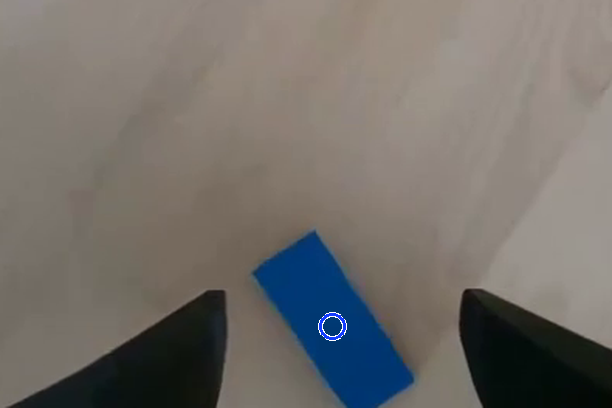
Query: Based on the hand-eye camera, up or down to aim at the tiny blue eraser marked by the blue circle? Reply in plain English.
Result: Down, in the image.
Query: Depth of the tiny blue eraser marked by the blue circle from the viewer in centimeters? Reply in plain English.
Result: I'd say 12.7 centimetres.
